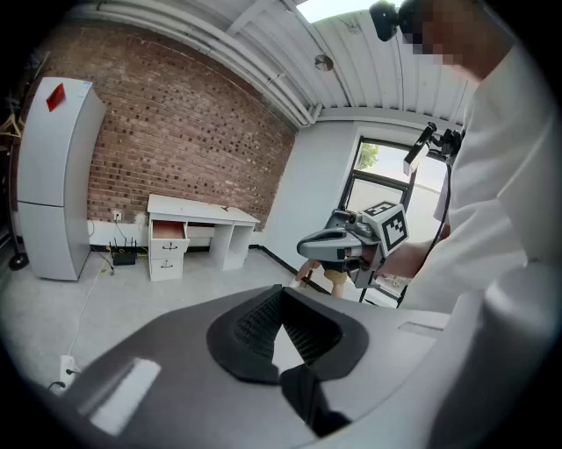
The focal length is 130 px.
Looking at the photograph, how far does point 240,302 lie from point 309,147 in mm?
2617

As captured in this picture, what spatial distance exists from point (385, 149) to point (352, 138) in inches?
24.53

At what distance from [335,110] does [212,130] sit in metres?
1.981

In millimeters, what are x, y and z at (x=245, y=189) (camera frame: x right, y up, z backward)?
(-567, 531, -2061)

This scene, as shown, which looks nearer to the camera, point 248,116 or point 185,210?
point 185,210

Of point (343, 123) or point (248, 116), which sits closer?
point (248, 116)

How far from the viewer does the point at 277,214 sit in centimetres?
254.3

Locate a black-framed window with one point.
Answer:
(382,175)

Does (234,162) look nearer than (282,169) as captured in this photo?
Yes

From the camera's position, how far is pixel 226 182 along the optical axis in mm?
1782

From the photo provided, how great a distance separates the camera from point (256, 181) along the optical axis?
216.0 centimetres

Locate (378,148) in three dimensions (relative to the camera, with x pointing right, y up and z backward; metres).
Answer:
(1.637, 1.241, -1.746)

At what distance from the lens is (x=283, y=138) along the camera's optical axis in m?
2.162

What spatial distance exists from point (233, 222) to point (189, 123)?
4.253ft

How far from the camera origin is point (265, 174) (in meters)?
2.227

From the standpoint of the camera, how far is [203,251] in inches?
72.05

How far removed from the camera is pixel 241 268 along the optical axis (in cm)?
182.2

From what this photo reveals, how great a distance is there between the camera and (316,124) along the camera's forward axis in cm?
212.9
